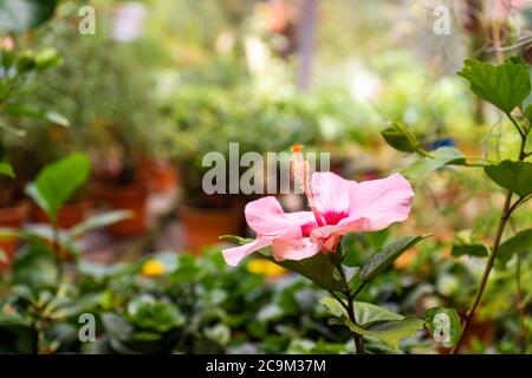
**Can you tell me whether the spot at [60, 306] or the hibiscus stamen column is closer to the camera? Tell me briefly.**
the hibiscus stamen column

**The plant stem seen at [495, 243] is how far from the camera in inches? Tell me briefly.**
It's 29.7 in away.

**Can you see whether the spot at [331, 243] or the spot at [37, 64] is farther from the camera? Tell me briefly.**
The spot at [37, 64] lies farther out.

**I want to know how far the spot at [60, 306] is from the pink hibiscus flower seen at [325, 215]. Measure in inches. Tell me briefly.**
Around 16.6 in, point to point.

